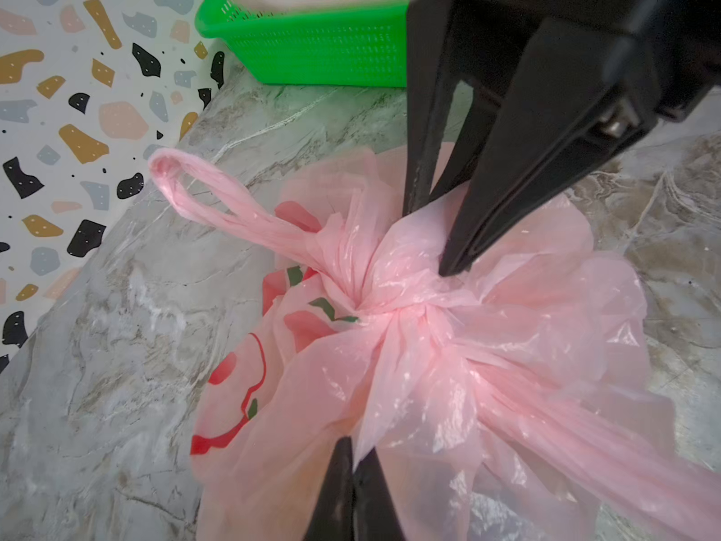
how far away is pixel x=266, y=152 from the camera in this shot It's 41.4 centimeters away.
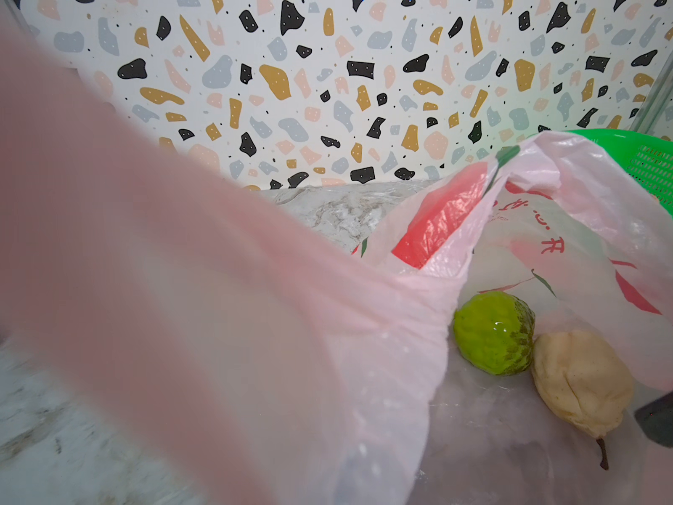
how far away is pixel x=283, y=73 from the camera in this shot It's 53.9 centimeters away.
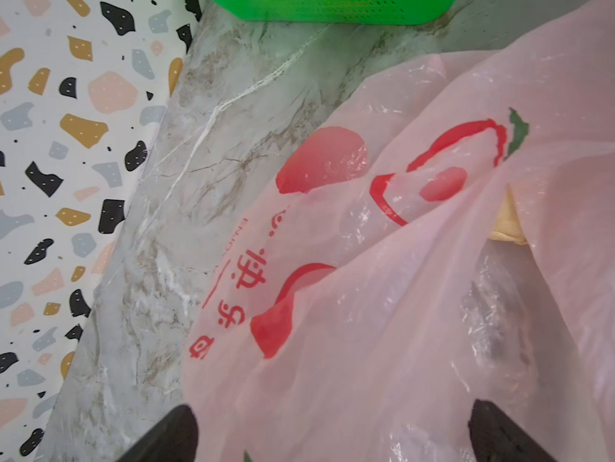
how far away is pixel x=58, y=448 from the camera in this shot It's 52.7 centimeters away.
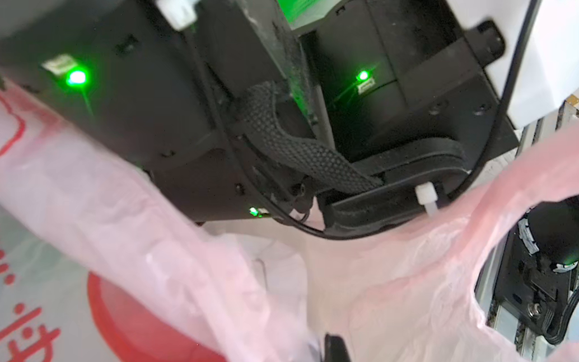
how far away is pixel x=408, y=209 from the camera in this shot It's 13.5 centimeters away.
